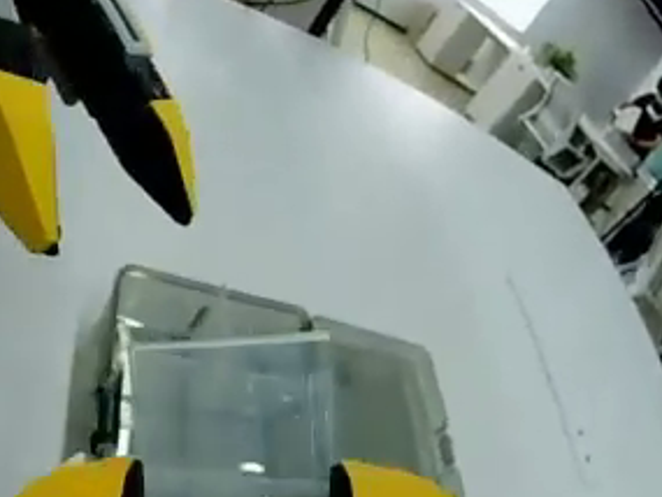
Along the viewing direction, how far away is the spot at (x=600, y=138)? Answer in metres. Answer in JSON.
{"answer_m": 3.477}
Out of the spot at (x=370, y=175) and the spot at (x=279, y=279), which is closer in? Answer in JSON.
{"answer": "spot at (x=279, y=279)"}
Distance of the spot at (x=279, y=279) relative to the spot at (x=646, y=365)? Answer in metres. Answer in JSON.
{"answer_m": 0.853}
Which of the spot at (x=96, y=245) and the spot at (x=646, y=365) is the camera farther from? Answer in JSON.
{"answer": "spot at (x=646, y=365)"}
